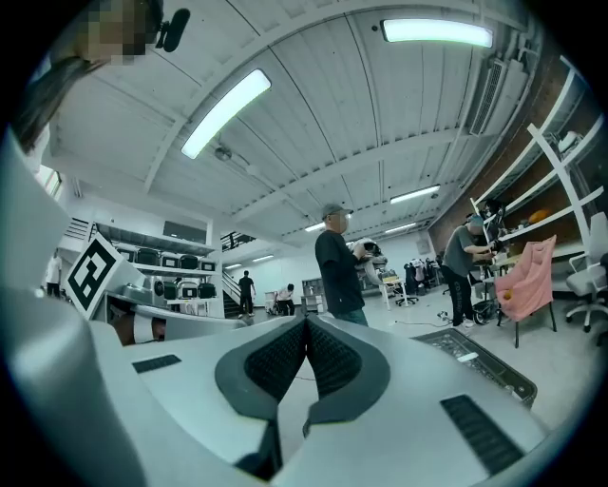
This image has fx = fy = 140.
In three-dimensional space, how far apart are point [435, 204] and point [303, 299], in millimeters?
5992 millimeters
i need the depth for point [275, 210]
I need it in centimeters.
346.0 centimeters
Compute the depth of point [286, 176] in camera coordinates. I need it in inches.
96.5 inches
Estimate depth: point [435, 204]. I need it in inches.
161.5 inches
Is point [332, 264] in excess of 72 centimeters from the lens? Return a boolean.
true
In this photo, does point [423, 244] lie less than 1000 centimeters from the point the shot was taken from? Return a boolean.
true
